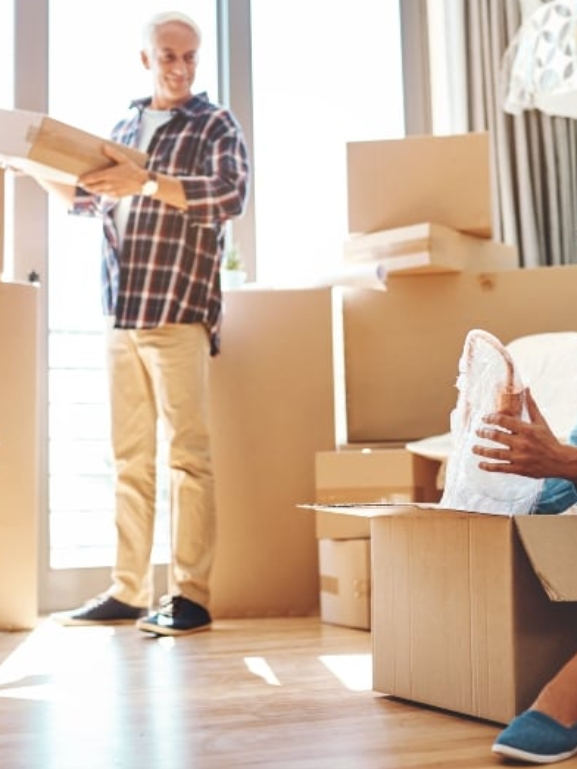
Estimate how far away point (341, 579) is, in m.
2.90
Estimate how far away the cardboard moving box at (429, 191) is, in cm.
320.9
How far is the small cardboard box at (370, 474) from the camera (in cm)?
292.4
